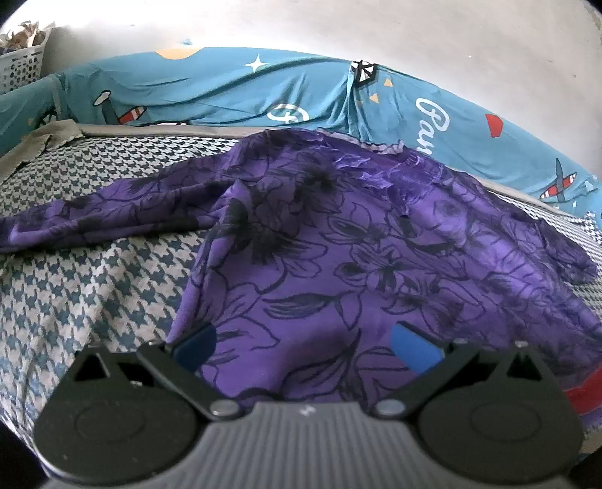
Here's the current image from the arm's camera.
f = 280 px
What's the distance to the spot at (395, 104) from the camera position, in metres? It's 0.468 metres away.
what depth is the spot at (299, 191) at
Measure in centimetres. Roughly 30.8 centimetres.
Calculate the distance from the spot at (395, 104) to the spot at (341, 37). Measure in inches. Roughly 7.4 inches.
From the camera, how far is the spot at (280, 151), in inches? Maybe 15.4 inches.
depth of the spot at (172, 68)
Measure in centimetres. Close to 40.2 centimetres.
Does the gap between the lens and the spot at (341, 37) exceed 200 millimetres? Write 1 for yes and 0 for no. 1
